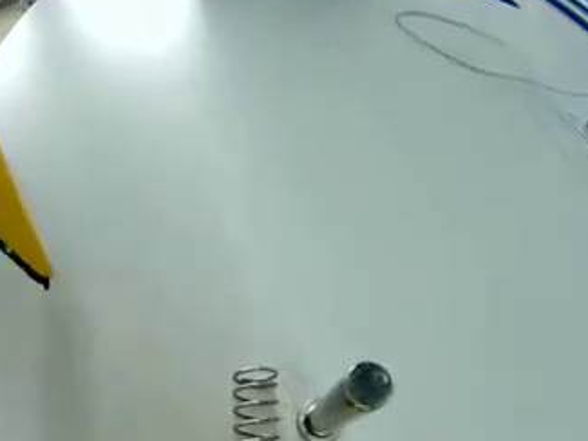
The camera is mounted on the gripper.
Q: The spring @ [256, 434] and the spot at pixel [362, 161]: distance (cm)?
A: Around 15.1 cm.
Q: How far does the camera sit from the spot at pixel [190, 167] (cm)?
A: Around 19.1 cm.
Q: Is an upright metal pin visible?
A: Yes.
